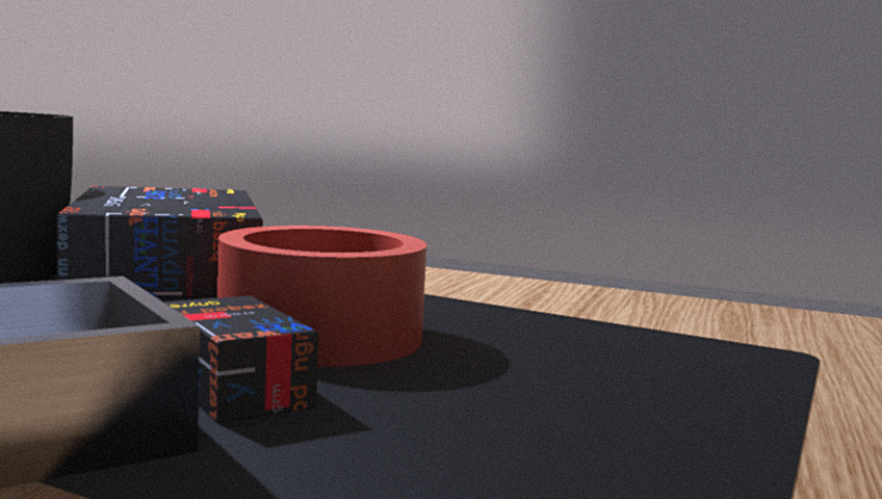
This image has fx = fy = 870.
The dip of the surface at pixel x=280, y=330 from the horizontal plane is 1°.
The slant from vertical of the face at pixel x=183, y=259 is 0°.
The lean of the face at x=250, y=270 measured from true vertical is 0°.
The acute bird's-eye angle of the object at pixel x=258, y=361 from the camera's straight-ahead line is 34°.
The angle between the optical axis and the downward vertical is 81°.
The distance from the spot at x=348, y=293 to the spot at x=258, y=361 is 7 cm.
